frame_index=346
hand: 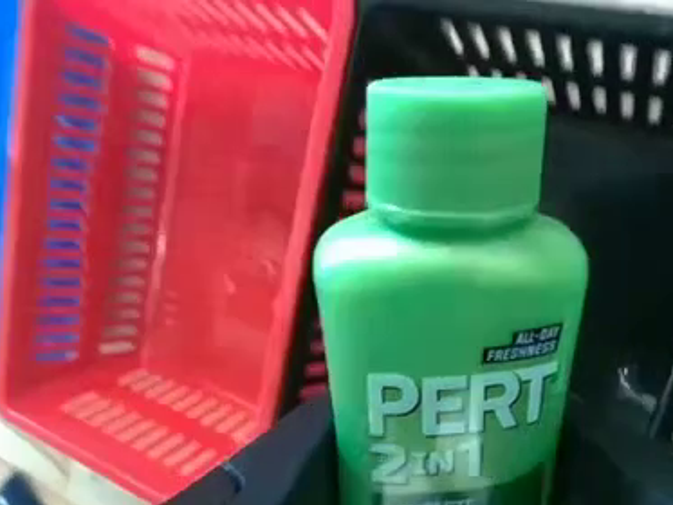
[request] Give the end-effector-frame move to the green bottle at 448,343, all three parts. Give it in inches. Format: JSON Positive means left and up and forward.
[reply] {"left_in": 0.1, "up_in": 1.1, "forward_in": -1.1}
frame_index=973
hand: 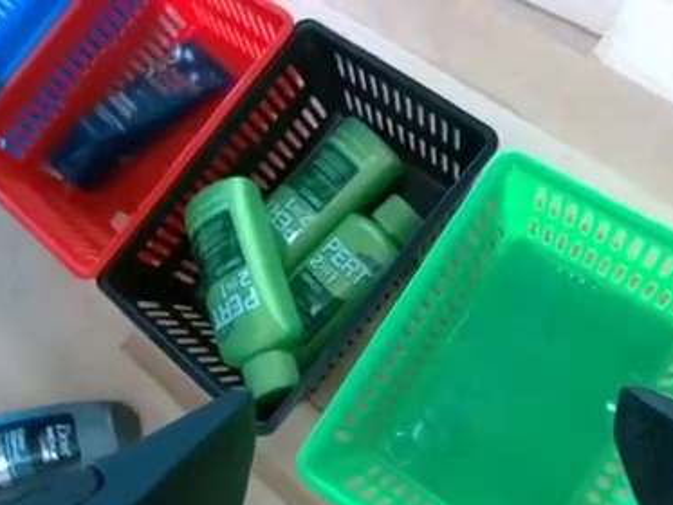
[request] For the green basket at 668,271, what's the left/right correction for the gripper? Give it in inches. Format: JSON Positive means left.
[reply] {"left_in": -3.8}
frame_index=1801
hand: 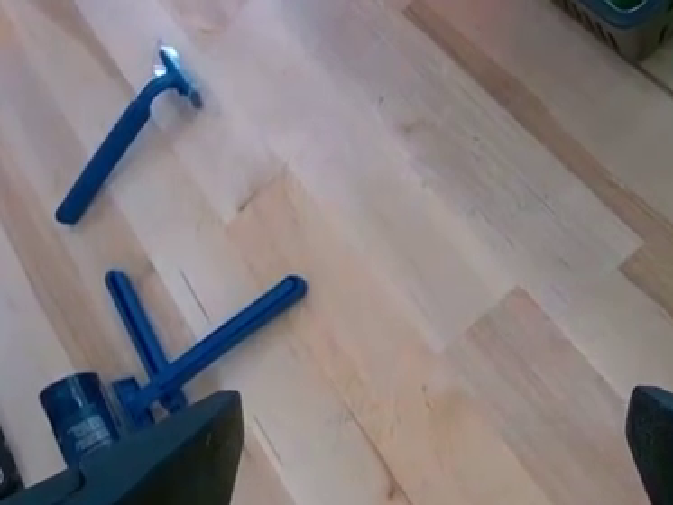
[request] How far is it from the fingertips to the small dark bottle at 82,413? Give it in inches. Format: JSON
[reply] {"estimate_in": 9.3}
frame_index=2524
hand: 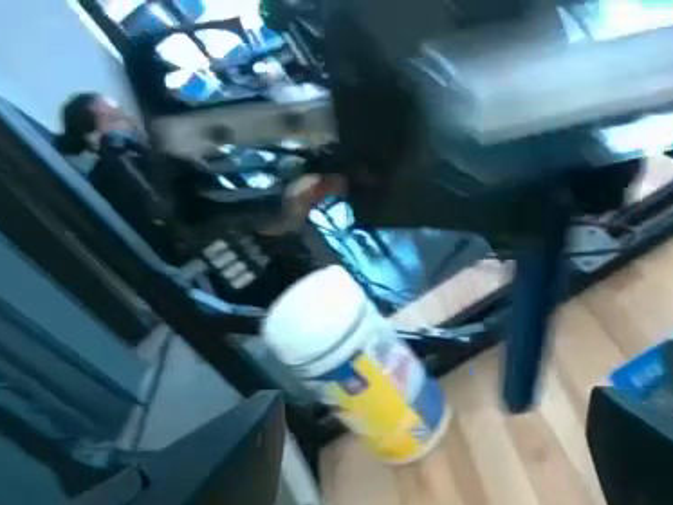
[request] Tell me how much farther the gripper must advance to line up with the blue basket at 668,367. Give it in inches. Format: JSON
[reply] {"estimate_in": 12.8}
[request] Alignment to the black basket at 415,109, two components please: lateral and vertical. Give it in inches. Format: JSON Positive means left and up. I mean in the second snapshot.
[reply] {"left_in": 0.0, "up_in": 2.1}
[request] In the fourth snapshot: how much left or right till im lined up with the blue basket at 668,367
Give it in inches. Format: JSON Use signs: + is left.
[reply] {"left_in": -8.1}
